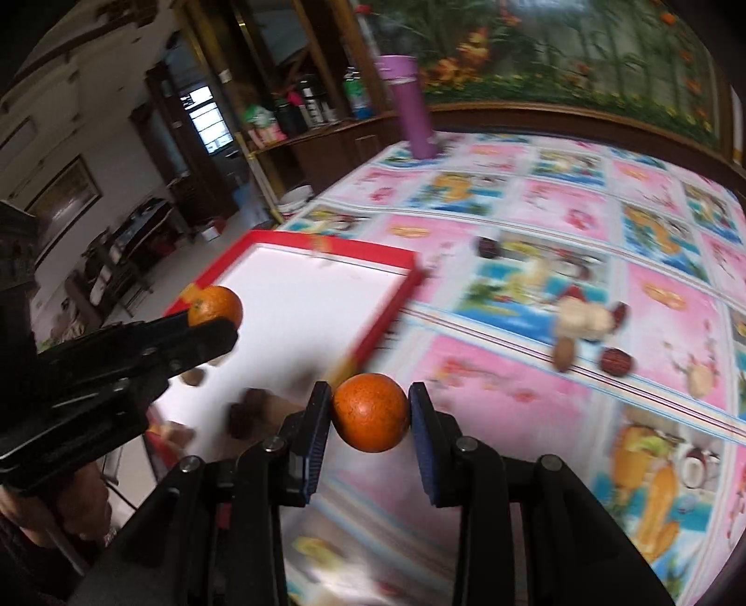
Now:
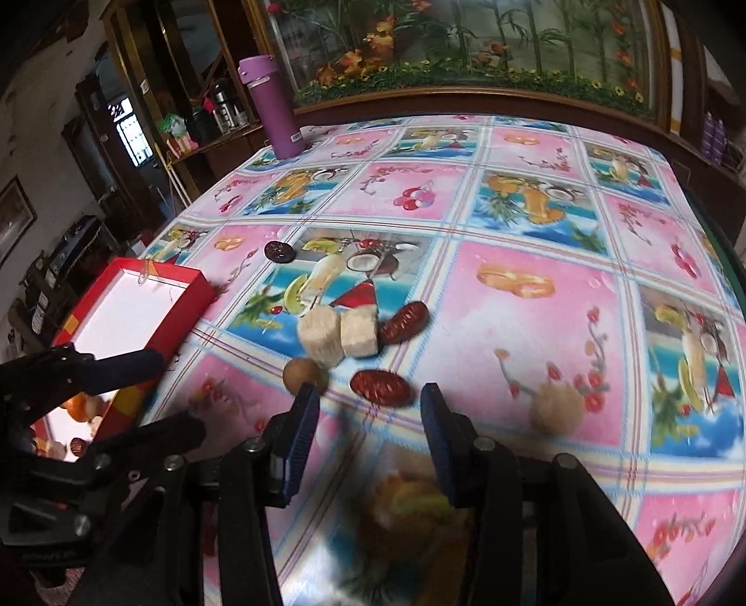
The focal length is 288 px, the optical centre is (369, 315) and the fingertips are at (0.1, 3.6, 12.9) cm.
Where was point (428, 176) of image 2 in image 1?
[579, 200]
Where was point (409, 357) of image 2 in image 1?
[620, 343]
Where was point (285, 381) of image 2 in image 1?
[557, 357]
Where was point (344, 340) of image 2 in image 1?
[595, 325]
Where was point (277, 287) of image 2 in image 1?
[496, 279]
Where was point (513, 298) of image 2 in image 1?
[665, 308]
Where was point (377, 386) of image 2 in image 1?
[619, 361]
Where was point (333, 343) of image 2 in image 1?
[587, 327]
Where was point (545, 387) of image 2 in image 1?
[690, 369]
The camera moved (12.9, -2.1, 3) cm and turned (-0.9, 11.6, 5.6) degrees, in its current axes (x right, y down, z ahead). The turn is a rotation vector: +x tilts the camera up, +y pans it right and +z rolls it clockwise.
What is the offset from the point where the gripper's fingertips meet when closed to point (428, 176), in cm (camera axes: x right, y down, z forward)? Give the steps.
Match in image 1: (579, 200)
Lens distortion: too large to triangulate
Depth ≈ 28.4 cm
Right of the camera ≈ 6.5 cm
Down from the camera ≈ -15.2 cm
From the fingertips = (right, down, depth) - fingertips = (6.5, -15.2, 28.4) - (0.1, 3.6, 12.9) = (6.4, -18.8, 15.5) cm
Would the fingertips close on that exact spot? no
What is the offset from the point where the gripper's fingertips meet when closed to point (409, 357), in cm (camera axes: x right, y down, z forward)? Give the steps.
Match in image 1: (620, 343)
Lens distortion: too large to triangulate
Depth ≈ 15.4 cm
Right of the camera = (x - centre x) * depth / focal length = (409 - 369) * 15.4 / 288 = 2.1 cm
Down from the camera = (y - centre y) * depth / focal length = (357 - 315) * 15.4 / 288 = 2.2 cm
From the fingertips = (right, down, depth) - fingertips = (2.1, 2.2, 15.4) - (0.1, 3.6, 12.9) = (2.0, -1.4, 2.5) cm
Would the fingertips close on that exact spot? no
